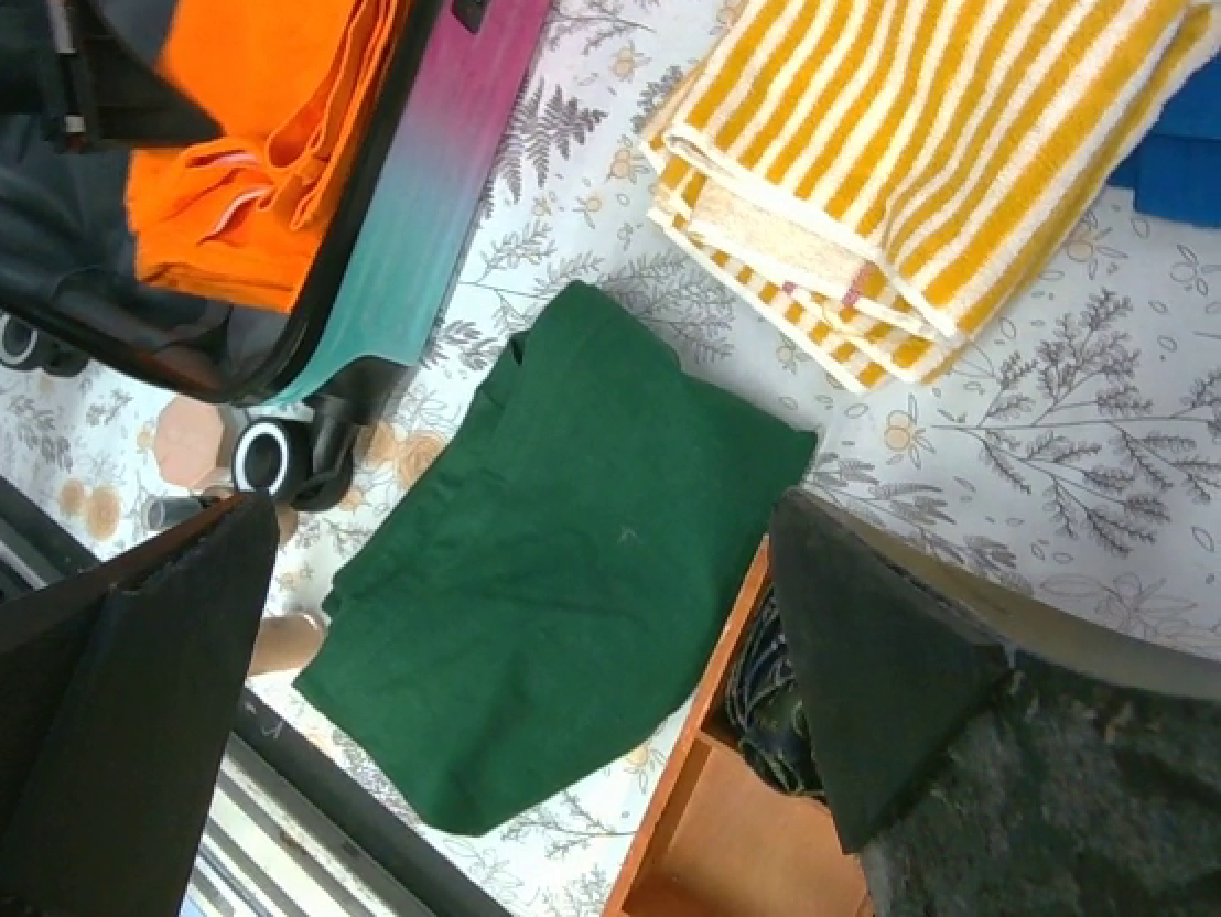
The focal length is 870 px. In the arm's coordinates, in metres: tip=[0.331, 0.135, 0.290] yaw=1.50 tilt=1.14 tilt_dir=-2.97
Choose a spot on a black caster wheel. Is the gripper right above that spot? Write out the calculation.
Black caster wheel: at (267, 459)
Where the gripper would land: (821, 549)
Offset right in the picture ≈ -0.298 m
Offset up in the picture ≈ 0.055 m
Picture right, in the arm's axes = (cos(yaw), sin(yaw)) = (cos(1.50), sin(1.50)) = (0.071, 0.997)
Picture up, in the arm's axes = (-sin(yaw), cos(yaw)) = (-0.997, 0.071)
Move = offset right · picture right + offset up · picture up = -0.298 · (0.071, 0.997) + 0.055 · (-0.997, 0.071) = (-0.076, -0.293) m
Goal = tip + move = (0.331, 0.135) + (-0.076, -0.293) = (0.255, -0.158) m
Distance to move = √((-0.076)² + (-0.293)²) = 0.303 m
Lined up (within 0.02 m)? 0.303 ≥ 0.02, so no
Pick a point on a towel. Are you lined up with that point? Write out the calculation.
Towel: at (935, 80)
Where the gripper would land: (821, 549)
Offset right in the picture ≈ 0.068 m
Offset up in the picture ≈ 0.182 m
Picture right, in the arm's axes = (cos(yaw), sin(yaw)) = (cos(1.50), sin(1.50)) = (0.071, 0.997)
Picture up, in the arm's axes = (-sin(yaw), cos(yaw)) = (-0.997, 0.071)
Move = offset right · picture right + offset up · picture up = 0.068 · (0.071, 0.997) + 0.182 · (-0.997, 0.071) = (-0.177, 0.081) m
Goal = tip + move = (0.331, 0.135) + (-0.177, 0.081) = (0.154, 0.216) m
Distance to move = √((-0.177)² + 0.081²) = 0.195 m
Lined up (within 0.02 m)? 0.195 ≥ 0.02, so no
